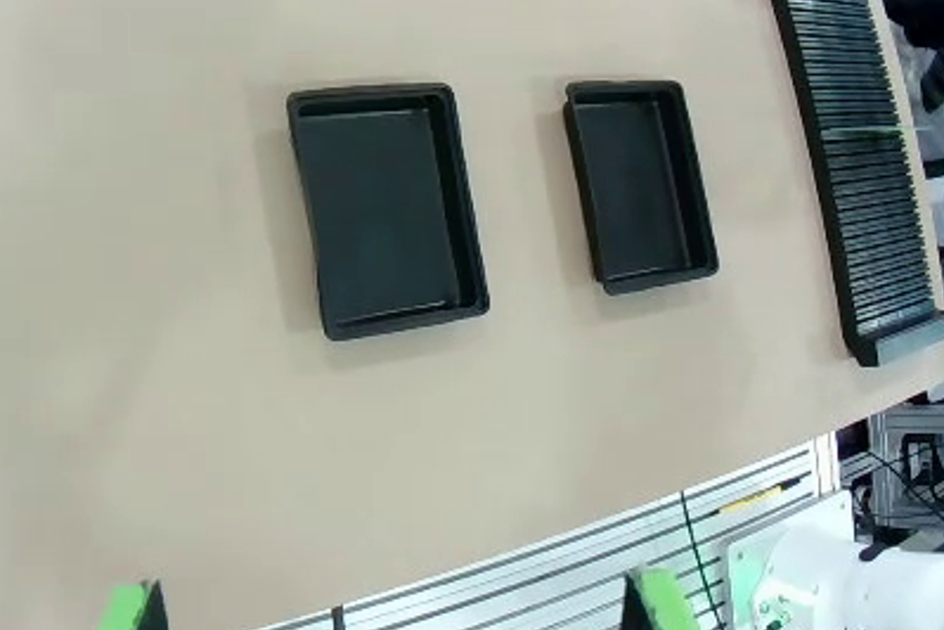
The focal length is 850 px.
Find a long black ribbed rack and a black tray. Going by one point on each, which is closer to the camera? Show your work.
Long black ribbed rack: at (855, 136), depth ≈ 88.0 cm
Black tray: at (377, 148), depth ≈ 67.1 cm
Compare the depths: 67.1 < 88.0
Closer to the camera: black tray
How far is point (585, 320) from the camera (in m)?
0.74
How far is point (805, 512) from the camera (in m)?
1.01
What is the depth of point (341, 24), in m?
0.67
